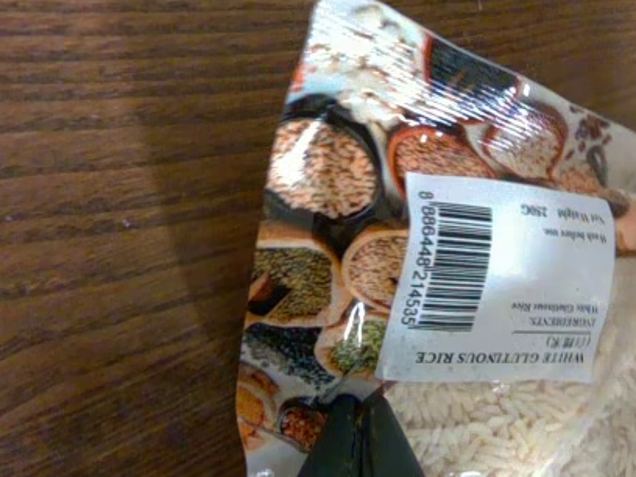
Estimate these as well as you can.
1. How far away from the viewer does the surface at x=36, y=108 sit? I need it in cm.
about 8.0 centimeters
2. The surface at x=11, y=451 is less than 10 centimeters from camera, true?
yes
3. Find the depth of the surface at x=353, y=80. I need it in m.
about 0.099 meters
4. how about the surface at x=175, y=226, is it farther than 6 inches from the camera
no
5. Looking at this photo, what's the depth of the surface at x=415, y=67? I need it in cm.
about 10.4 centimeters
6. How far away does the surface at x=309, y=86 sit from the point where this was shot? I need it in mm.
about 96 millimeters
